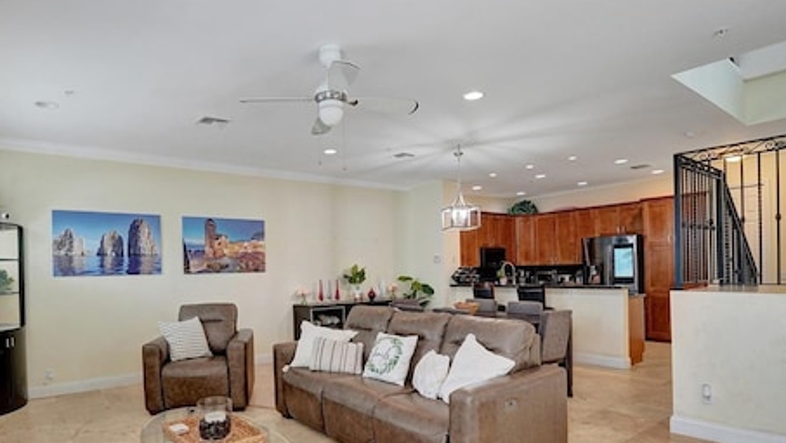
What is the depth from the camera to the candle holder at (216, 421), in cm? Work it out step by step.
Opposite edges: (213, 396), (213, 441)
True span parallel to the image plane ≈ 24.5 cm
Apparent span = 441 - 396 = 45 px
Focal length ≈ 470 px
Distance = focal length × true span / apparent span = 470 × 24.5 / 45 = 255.9 cm
